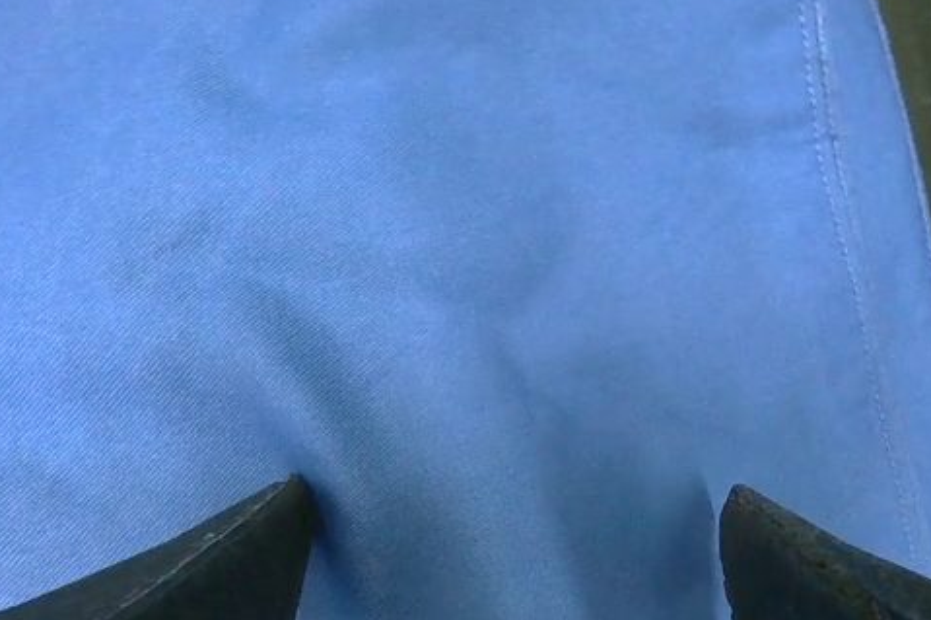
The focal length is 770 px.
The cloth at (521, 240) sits 5.1 centimetres from the gripper's fingertips.
